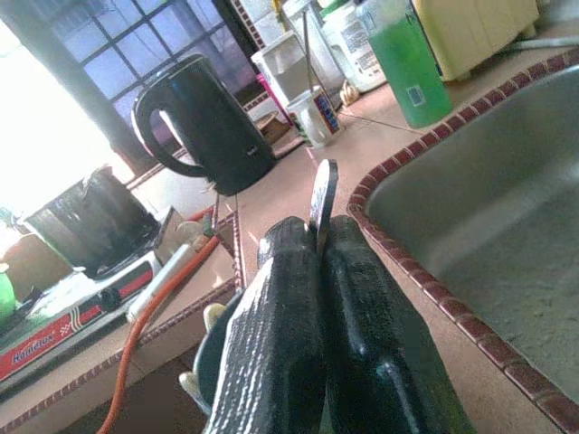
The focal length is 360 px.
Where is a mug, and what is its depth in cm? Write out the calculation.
Location: (310, 110)
Edge pixels: (299, 127), (331, 107)
Size in pixels = sqrt((331 - 299)^2 + (127 - 107)^2) = 38 px
Real size: about 6.9 cm
Distance from the camera = focal length * real size / size in pixels = 360 * 6.9 / 38 = 65.4 cm
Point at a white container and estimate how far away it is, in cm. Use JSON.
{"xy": [345, 33], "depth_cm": 75.8}
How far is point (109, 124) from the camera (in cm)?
115.2
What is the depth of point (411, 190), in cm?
46.2
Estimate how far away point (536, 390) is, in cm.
16.8
